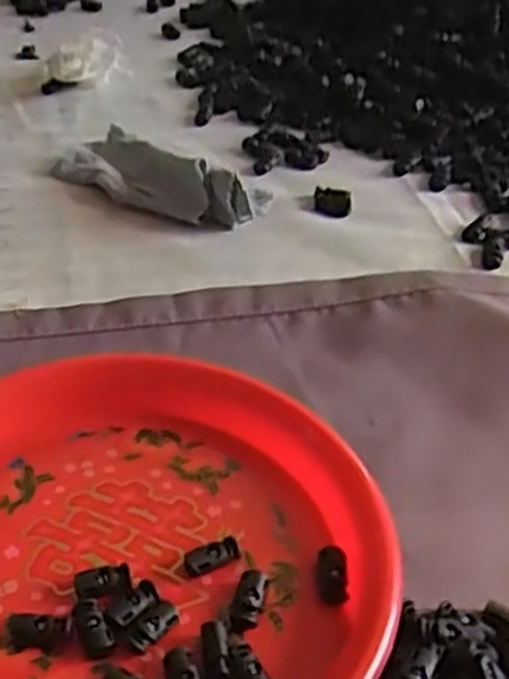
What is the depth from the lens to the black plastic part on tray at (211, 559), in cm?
40.7
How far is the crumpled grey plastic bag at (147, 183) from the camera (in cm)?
65.6
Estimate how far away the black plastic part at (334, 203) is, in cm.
64.0
